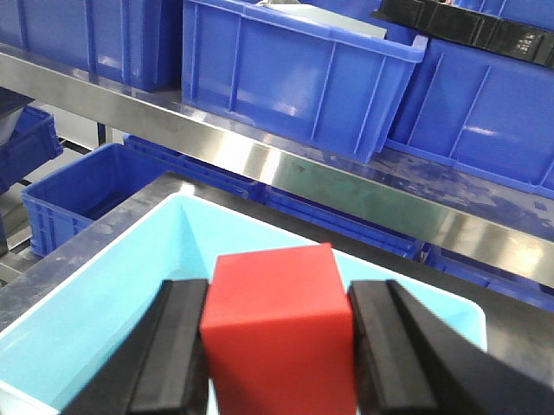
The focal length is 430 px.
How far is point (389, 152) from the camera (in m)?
0.668
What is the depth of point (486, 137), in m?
0.632
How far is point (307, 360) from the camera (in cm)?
9.7
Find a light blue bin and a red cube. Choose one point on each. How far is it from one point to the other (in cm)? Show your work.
Light blue bin: pixel (58, 343), depth: about 33.5 cm
Red cube: pixel (275, 328), depth: about 9.2 cm
Gap in the image plane: about 19.1 cm
Depth gap = 33.5 - 9.2 = 24.3 cm
Distance = sqrt(gap in the image plane^2 + depth gap^2) = sqrt(19.1^2 + 24.3^2) = 30.9 cm
